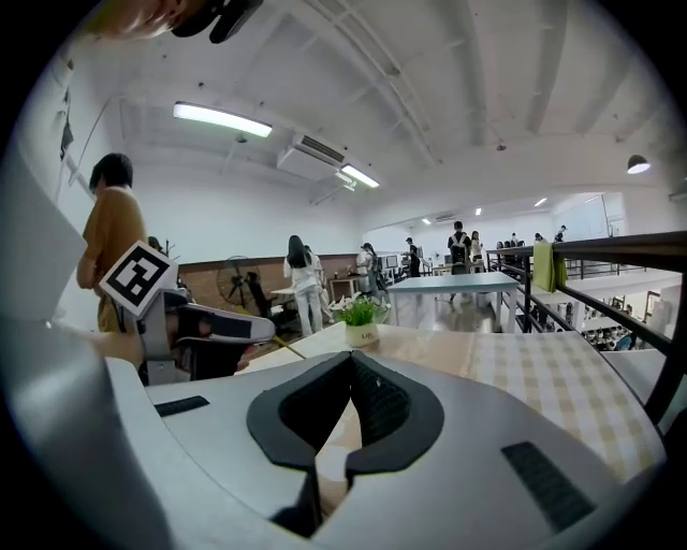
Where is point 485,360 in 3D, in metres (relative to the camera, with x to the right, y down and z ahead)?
(0.342, 0.219, 0.307)

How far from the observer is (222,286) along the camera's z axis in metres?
2.15

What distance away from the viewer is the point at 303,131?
176.1 cm

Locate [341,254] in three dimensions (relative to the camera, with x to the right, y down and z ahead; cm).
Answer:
(-19.9, -48.3, 395.6)

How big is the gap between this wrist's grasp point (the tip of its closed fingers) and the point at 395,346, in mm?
453

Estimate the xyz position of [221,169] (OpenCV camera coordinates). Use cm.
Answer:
(-212.4, -173.0, 198.2)

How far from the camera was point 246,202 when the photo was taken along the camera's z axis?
7.726 ft

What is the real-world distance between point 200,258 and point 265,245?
108.7 centimetres

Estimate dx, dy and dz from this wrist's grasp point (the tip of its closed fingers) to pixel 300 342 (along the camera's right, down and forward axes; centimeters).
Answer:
(-19.7, 22.6, 50.8)

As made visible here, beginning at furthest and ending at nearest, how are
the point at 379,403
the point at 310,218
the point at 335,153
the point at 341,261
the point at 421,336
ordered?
the point at 341,261
the point at 310,218
the point at 335,153
the point at 421,336
the point at 379,403

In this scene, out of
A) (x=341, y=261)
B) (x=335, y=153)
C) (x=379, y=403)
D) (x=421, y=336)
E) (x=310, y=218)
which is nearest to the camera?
(x=379, y=403)

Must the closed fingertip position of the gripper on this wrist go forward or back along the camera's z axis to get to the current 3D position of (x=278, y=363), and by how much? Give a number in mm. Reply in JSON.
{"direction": "forward", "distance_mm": 346}

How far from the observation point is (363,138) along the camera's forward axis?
2.17 metres

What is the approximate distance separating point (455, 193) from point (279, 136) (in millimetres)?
3240

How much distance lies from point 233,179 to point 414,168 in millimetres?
3538

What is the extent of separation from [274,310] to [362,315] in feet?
6.98

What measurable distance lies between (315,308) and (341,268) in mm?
1846

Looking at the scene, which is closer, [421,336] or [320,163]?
[421,336]

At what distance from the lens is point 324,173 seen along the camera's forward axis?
232.9cm

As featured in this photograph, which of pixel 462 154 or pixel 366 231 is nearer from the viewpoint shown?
pixel 462 154

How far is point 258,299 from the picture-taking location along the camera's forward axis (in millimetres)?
2010

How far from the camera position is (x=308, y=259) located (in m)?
2.16

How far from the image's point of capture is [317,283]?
224.3 cm

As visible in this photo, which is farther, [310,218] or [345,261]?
[345,261]

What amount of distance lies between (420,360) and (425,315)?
227.2 cm

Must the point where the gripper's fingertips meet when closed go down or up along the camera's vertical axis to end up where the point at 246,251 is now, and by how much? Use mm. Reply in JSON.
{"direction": "up", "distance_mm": 414}

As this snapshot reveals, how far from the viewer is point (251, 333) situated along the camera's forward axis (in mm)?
156
